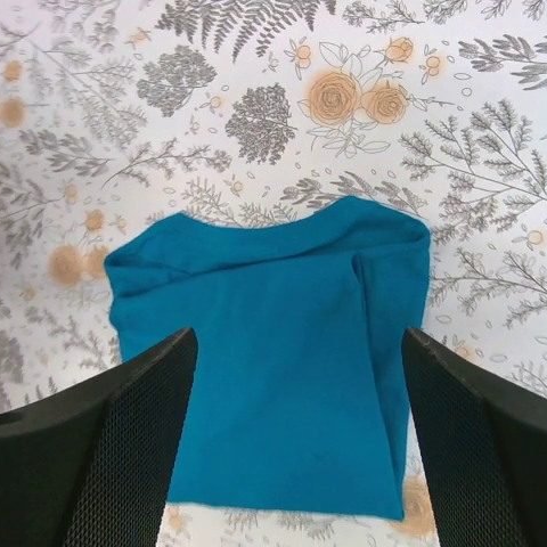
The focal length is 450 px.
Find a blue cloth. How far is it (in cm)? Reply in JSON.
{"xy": [300, 308], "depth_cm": 33.5}
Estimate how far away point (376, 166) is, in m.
0.328
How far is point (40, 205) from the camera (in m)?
0.424
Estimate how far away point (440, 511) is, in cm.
10.9
